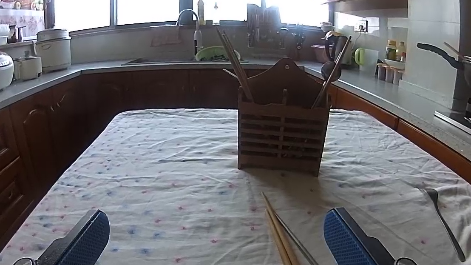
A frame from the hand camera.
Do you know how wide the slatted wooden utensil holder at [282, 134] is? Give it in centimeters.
14.4
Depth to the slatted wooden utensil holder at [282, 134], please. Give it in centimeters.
41.2
